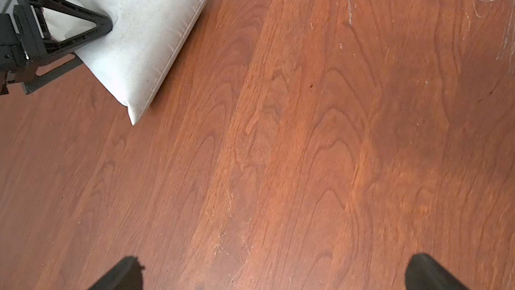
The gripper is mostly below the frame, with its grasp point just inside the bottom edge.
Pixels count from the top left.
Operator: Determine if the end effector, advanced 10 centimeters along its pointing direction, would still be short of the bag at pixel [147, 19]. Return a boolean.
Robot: True
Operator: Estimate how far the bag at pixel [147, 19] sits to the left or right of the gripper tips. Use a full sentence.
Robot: Laterally, the bag at pixel [147, 19] lies away from the gripper tips by 152 millimeters left.
